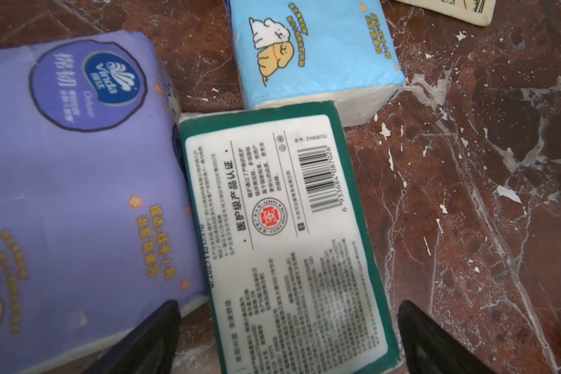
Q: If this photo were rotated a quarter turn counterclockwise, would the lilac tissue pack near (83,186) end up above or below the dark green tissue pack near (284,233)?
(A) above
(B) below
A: (B)
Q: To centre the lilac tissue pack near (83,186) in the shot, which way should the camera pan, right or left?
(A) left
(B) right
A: (A)
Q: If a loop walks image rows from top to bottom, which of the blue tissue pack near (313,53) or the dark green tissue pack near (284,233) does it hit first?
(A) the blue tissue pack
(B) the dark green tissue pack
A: (A)
